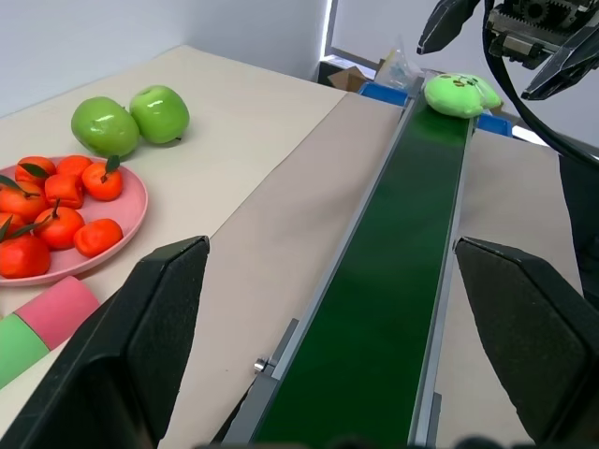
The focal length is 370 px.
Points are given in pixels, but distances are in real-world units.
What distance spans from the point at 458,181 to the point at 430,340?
0.21m

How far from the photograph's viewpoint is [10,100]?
1.747 ft

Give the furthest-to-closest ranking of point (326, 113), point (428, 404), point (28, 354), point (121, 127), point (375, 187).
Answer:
1. point (326, 113)
2. point (121, 127)
3. point (375, 187)
4. point (28, 354)
5. point (428, 404)

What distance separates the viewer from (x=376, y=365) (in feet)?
0.74

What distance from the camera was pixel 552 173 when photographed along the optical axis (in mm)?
560

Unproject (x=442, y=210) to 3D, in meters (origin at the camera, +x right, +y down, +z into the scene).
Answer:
(0.135, -0.015, 0.347)

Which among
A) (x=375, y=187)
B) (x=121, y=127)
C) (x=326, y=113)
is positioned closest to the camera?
(x=375, y=187)

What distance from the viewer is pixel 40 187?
38.3cm

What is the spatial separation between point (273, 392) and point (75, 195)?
311 millimetres

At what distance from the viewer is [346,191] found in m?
0.48

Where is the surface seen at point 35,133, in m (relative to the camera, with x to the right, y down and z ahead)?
(-0.373, -0.133, 0.512)

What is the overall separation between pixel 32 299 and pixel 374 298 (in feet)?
0.90

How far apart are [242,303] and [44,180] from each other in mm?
255

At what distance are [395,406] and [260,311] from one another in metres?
0.16

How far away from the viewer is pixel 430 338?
0.800 ft

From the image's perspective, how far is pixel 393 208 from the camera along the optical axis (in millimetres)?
343

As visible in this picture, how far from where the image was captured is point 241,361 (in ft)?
0.97

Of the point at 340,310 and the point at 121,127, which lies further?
the point at 121,127

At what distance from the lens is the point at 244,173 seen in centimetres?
48.7

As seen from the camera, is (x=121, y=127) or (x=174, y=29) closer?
(x=121, y=127)

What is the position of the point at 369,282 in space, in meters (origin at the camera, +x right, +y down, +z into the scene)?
(0.052, 0.041, 0.277)

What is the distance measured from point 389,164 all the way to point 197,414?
11.76 inches
